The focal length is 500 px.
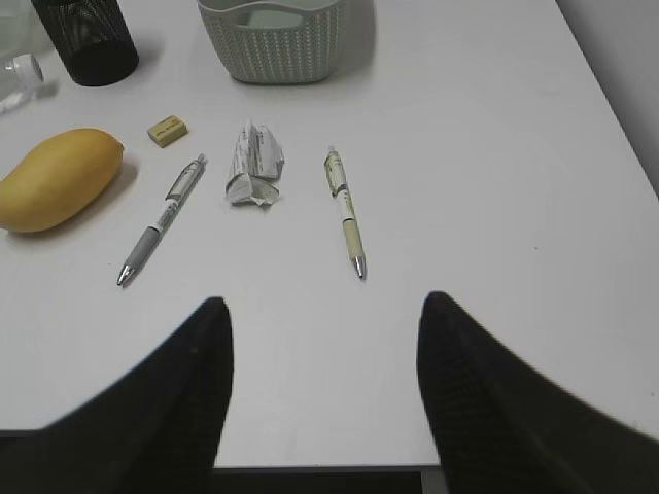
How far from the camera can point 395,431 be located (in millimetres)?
324

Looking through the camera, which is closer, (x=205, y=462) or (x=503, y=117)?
(x=205, y=462)

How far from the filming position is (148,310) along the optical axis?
0.384 m

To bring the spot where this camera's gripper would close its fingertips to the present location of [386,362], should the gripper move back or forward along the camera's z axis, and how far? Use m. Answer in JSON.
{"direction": "forward", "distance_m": 0.230}

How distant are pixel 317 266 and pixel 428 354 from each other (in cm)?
29.3

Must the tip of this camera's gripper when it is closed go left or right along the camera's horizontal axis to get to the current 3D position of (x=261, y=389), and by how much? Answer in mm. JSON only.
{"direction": "left", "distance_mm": 47}

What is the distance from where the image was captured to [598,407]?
1.077 feet

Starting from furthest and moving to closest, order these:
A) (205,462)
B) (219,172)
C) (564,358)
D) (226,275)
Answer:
(219,172)
(226,275)
(564,358)
(205,462)

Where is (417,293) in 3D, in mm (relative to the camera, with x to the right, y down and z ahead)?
(65, 50, 383)

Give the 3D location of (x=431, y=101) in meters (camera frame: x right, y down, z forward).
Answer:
(0.103, -0.129, 0.517)

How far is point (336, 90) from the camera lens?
535 mm

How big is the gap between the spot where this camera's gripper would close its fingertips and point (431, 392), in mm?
28

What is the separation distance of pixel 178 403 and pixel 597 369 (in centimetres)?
33.8

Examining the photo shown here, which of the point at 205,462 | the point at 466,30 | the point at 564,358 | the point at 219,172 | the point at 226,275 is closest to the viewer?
the point at 205,462

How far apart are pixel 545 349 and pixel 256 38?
0.369 metres

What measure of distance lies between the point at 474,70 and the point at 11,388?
50.5 cm

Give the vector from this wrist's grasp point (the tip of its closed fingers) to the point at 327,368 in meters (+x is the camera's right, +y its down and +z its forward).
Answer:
(-0.001, 0.073, 0.229)

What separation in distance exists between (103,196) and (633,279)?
0.444m

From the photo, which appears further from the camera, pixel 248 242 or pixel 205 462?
pixel 248 242

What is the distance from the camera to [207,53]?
58.4 cm

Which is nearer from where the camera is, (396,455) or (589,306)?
(396,455)

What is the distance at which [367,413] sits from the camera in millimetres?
332

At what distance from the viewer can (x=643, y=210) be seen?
0.423 meters

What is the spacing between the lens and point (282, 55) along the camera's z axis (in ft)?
1.644

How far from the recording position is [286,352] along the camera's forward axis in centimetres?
35.9

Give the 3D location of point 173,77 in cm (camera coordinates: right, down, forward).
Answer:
(-17.4, -16.5, 55.9)

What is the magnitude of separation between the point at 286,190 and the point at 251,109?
0.120 meters
